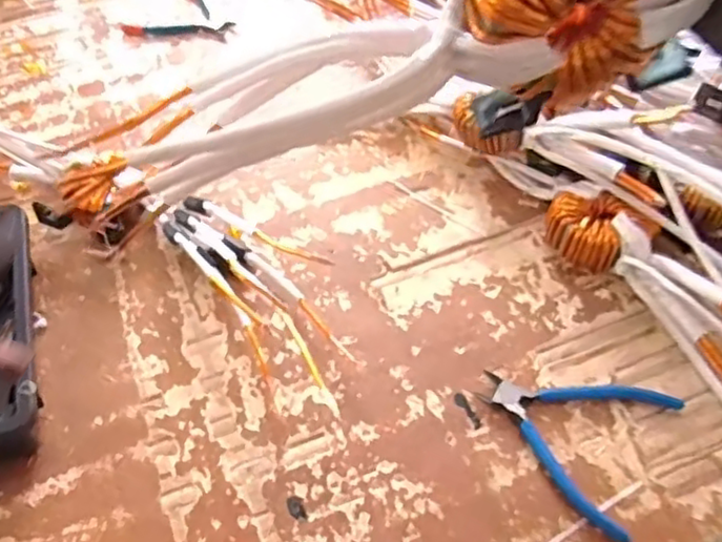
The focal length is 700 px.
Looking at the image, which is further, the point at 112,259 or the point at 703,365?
the point at 112,259

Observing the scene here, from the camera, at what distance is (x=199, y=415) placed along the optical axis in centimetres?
55.0

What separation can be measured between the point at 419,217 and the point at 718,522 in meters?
0.351

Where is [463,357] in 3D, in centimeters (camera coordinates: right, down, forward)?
(8.3, 7.2, 59.0)

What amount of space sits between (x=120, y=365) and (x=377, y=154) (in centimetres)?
35.0

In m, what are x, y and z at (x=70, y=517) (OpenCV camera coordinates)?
(-0.212, 0.180, 0.489)

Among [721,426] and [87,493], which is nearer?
[87,493]

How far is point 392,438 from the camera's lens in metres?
0.539

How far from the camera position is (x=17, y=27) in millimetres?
932

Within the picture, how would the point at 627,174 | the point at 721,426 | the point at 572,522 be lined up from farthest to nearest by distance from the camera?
the point at 627,174, the point at 721,426, the point at 572,522

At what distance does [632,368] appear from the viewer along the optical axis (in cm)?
58.7

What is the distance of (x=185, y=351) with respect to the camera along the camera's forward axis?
1.940 ft

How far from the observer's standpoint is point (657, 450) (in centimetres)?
53.9

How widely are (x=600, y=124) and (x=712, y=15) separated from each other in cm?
33.1

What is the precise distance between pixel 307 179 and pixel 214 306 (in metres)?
0.184

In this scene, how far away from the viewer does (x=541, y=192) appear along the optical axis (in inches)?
27.64

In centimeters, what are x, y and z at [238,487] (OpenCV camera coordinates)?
(-9.1, 16.1, 50.8)

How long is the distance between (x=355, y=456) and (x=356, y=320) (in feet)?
0.426

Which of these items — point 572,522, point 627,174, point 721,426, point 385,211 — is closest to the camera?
point 572,522

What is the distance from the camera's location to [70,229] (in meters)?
0.678

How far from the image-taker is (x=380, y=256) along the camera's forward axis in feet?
2.178

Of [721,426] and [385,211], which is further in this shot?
[385,211]

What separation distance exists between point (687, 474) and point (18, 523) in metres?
0.486
